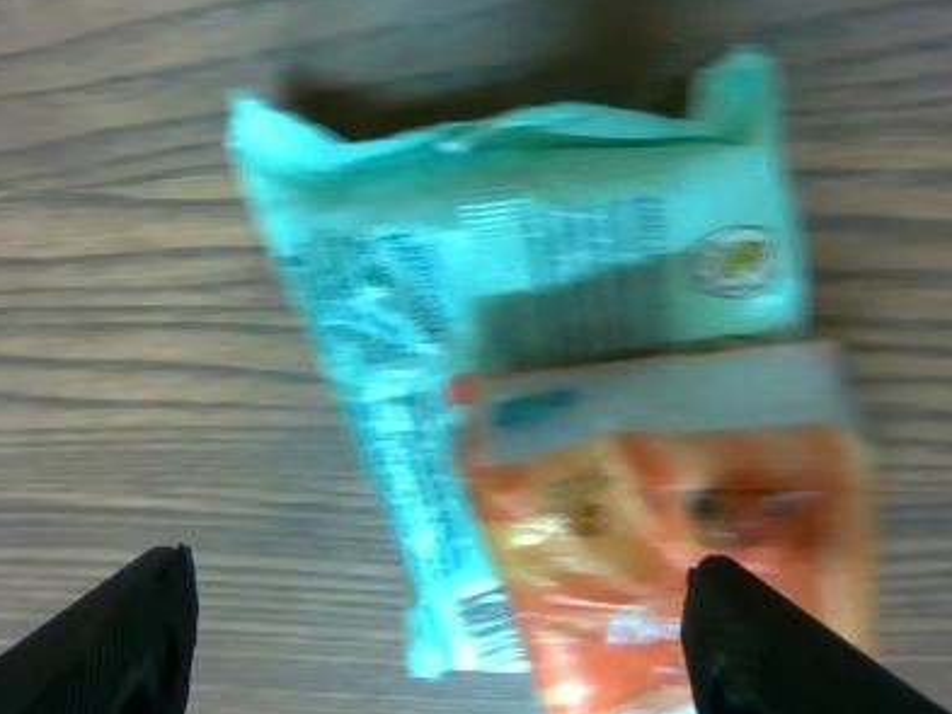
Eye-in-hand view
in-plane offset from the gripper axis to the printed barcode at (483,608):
1cm right; 4cm down.
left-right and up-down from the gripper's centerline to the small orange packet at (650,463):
3cm right; 1cm up.
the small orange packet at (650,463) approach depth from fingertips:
1cm.
